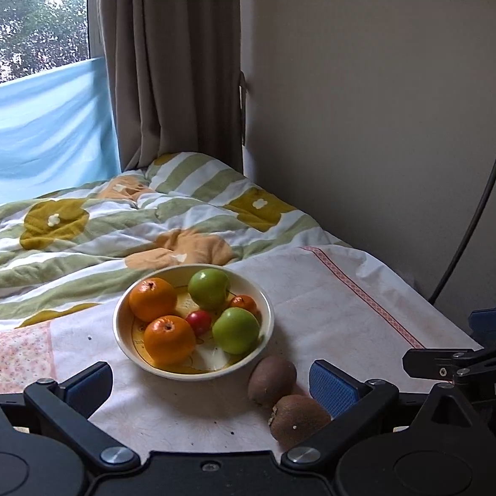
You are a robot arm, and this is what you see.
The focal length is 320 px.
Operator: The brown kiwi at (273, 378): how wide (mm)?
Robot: I'd put it at 47 mm.
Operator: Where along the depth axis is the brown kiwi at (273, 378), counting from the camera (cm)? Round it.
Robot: That's 31 cm.
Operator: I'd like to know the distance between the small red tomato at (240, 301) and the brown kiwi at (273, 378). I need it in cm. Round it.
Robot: Approximately 12 cm.
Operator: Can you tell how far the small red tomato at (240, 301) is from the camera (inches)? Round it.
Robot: Its depth is about 16 in.
